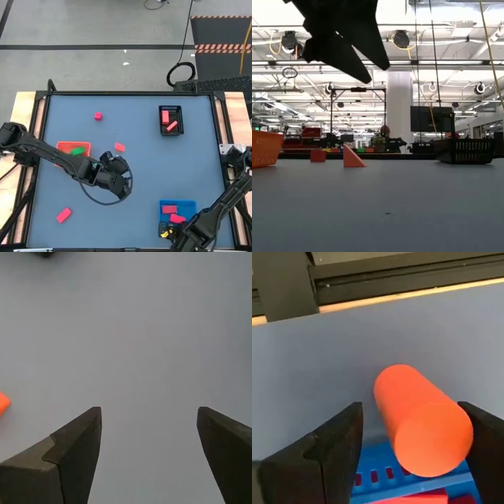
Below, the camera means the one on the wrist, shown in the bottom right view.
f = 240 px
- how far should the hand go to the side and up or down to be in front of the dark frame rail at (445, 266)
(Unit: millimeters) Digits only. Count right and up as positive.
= 23, 61
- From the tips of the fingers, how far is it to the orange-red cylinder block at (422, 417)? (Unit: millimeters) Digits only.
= 29
